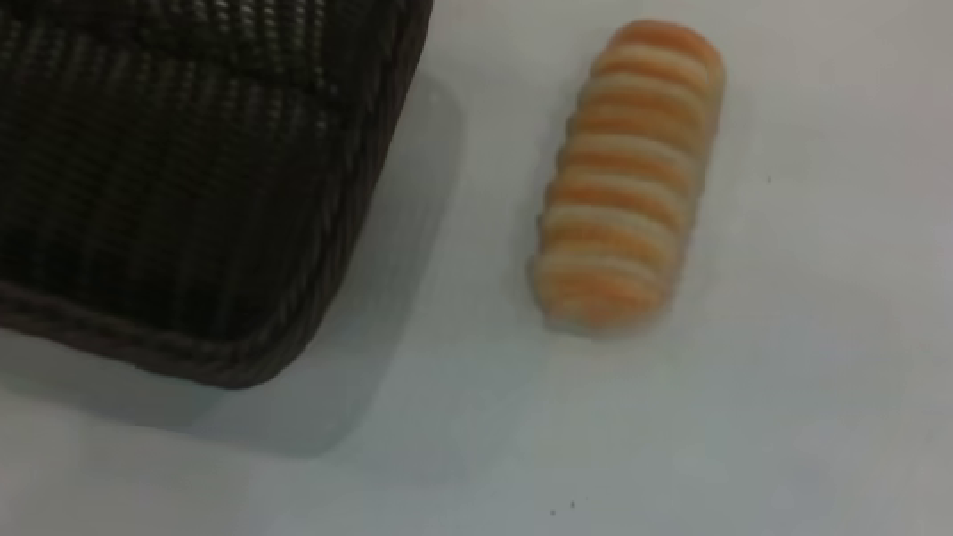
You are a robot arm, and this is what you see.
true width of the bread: 63mm
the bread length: 139mm
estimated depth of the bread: 451mm
